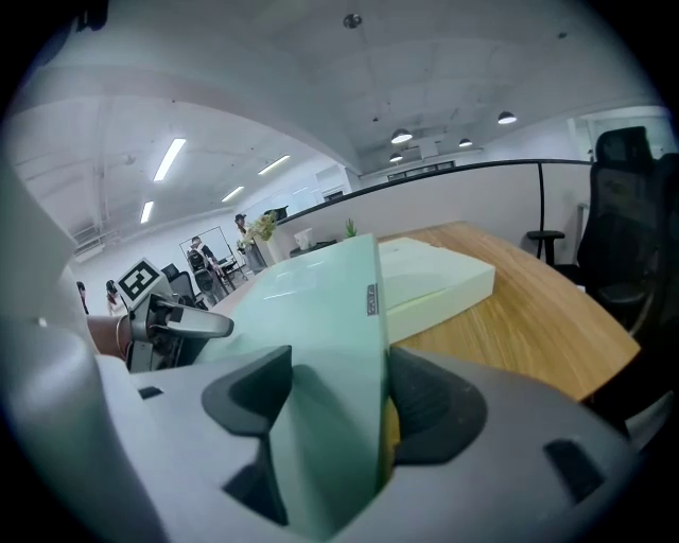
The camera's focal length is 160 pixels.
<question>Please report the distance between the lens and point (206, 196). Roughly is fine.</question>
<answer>Approximately 447 cm.</answer>
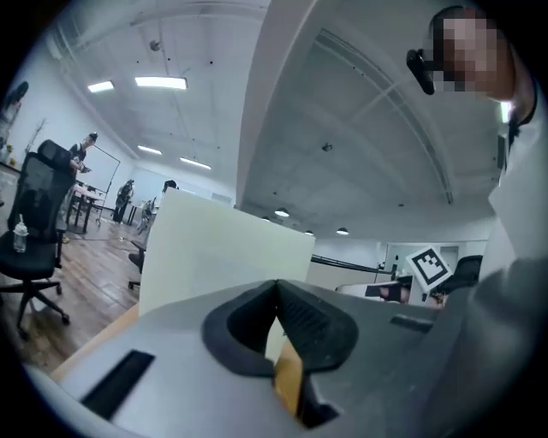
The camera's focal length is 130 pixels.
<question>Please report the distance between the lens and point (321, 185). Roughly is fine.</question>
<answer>Approximately 393 cm.</answer>
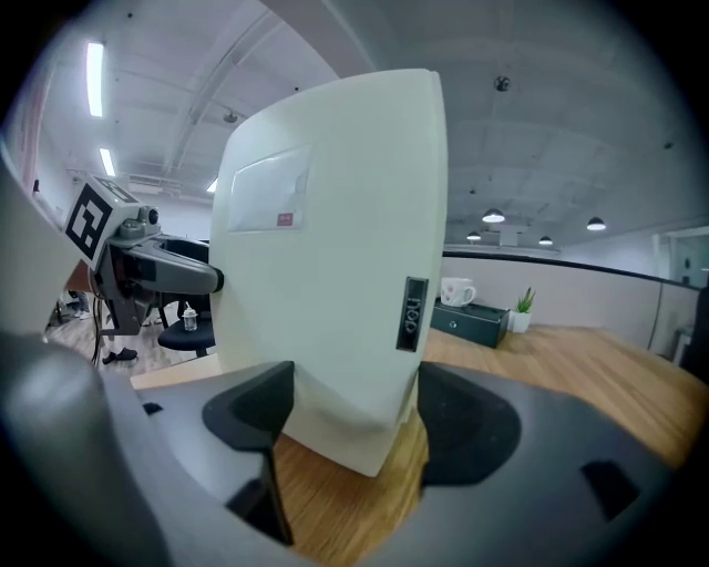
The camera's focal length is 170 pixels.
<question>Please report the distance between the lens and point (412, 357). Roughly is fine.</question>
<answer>Approximately 7 cm.</answer>
